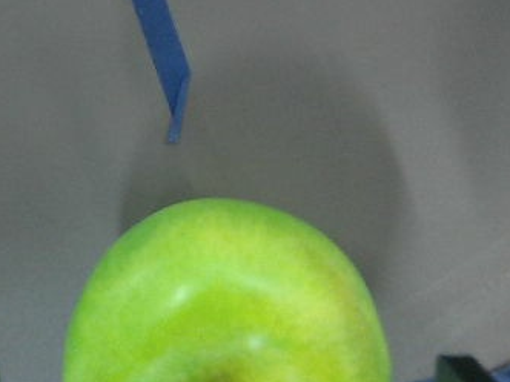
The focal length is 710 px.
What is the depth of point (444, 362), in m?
0.141
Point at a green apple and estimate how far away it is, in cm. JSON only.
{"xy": [226, 352], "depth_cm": 16.2}
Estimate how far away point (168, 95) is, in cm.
21.8
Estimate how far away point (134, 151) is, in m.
0.221
